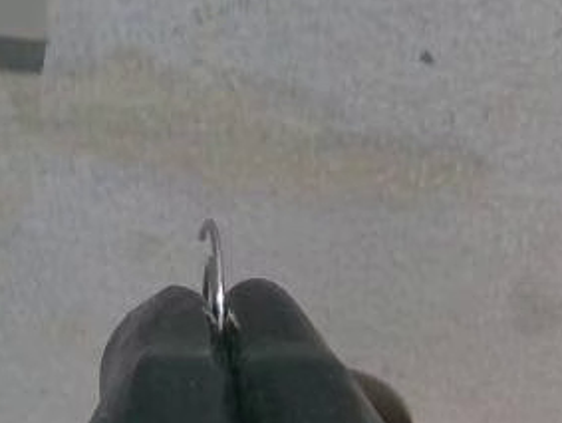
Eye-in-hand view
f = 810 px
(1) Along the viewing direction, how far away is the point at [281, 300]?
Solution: 9.7 cm
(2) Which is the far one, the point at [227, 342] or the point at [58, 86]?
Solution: the point at [58, 86]
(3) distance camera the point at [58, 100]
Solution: 19.5 cm
